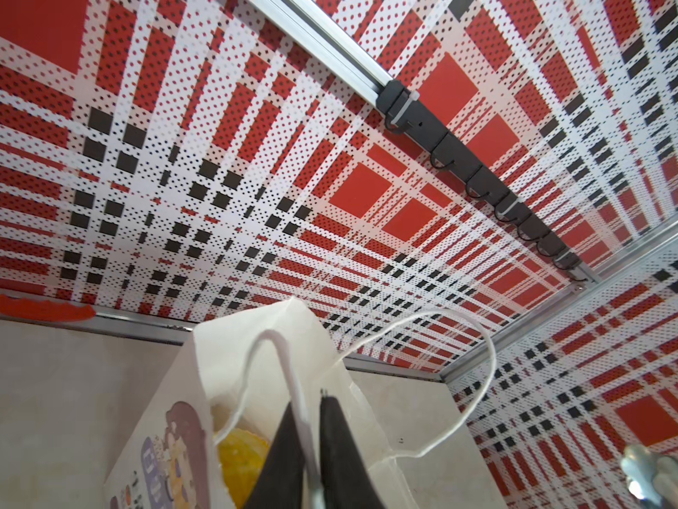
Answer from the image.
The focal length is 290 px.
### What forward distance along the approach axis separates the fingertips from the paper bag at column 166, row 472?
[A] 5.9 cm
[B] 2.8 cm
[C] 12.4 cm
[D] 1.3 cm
A

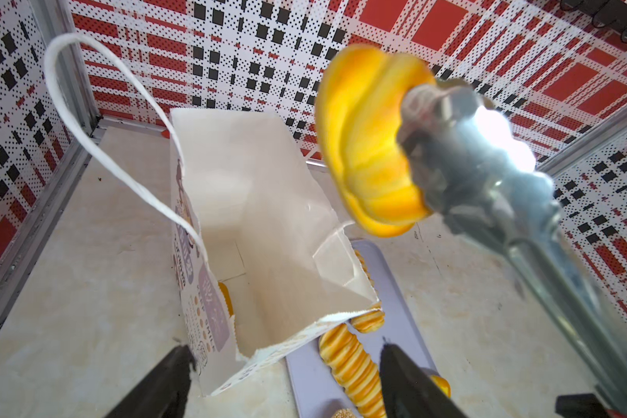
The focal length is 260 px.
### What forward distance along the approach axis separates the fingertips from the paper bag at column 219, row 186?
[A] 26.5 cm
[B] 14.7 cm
A

